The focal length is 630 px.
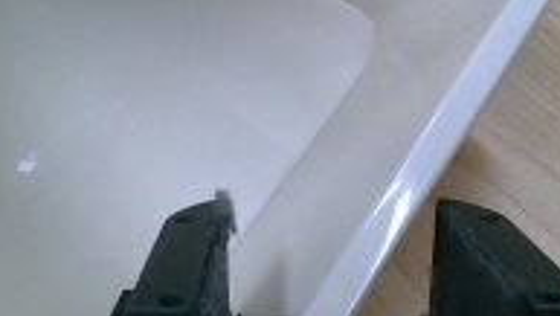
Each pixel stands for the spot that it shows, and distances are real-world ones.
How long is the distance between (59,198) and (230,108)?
0.171 feet

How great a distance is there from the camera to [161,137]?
17.4cm

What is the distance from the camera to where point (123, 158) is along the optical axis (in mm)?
172

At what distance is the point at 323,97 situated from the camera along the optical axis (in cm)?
17.6

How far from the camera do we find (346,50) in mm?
184

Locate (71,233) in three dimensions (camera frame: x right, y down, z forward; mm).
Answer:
(-54, 20, 162)

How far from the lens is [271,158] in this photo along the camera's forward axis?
0.550 ft

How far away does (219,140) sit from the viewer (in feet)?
0.564

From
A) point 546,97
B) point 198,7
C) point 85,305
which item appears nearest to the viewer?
point 85,305

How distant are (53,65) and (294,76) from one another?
7.3cm

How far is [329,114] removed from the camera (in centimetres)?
17.3

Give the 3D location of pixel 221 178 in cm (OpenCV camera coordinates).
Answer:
(-1.5, 0.6, 16.6)

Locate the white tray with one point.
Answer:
(103, 105)

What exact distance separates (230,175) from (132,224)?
0.028m

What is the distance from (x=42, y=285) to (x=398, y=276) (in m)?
0.087

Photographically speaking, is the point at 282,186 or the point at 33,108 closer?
the point at 282,186

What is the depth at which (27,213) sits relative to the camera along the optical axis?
0.167 metres

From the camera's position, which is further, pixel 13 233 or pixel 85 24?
pixel 85 24
